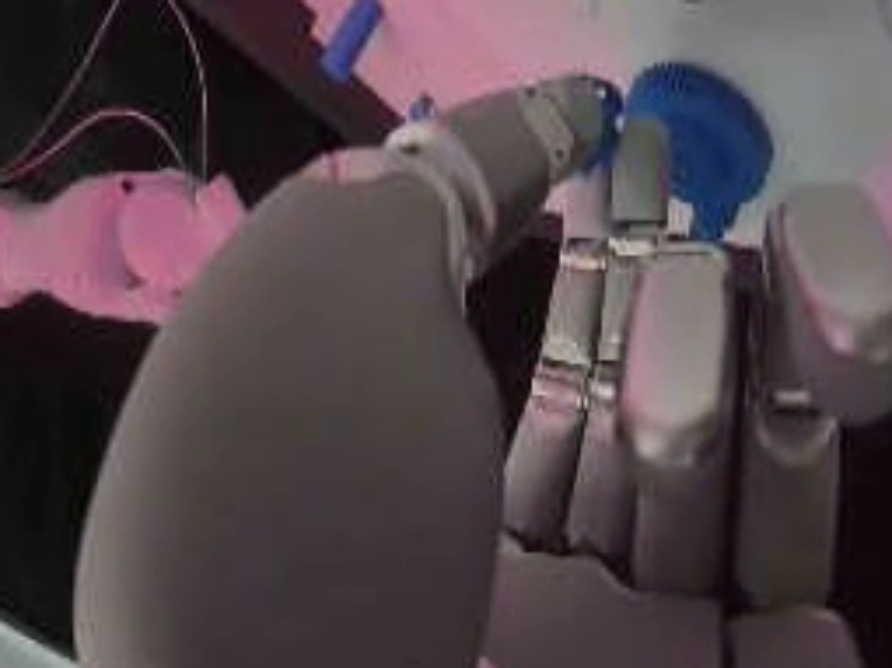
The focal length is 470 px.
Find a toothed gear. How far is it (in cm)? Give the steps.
Position in the image: (708, 134)
Opposite edges: (662, 63), (747, 204)
Size in the image = sqrt((747 - 662)^2 + (204 - 63)^2) = 165 px
Physical size ≈ 5.3 cm
Depth = focal length * physical size / size in the image = 470 * 5.3 / 165 = 15.1 cm
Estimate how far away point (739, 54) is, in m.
0.128
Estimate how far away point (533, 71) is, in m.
0.214
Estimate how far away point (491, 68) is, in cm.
23.3
